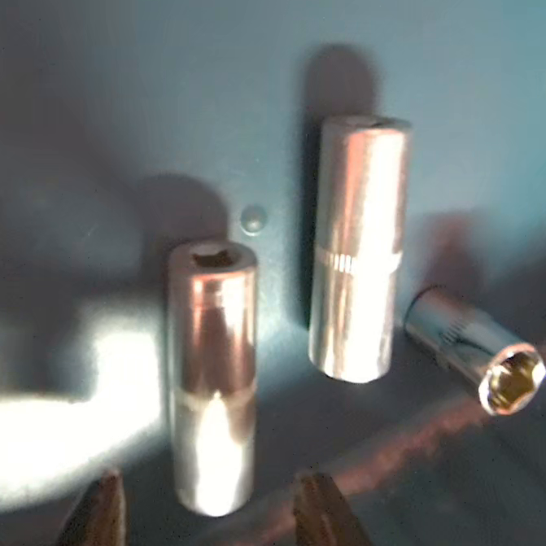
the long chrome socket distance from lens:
4.0 in
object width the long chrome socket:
0.7 in
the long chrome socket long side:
2.1 in
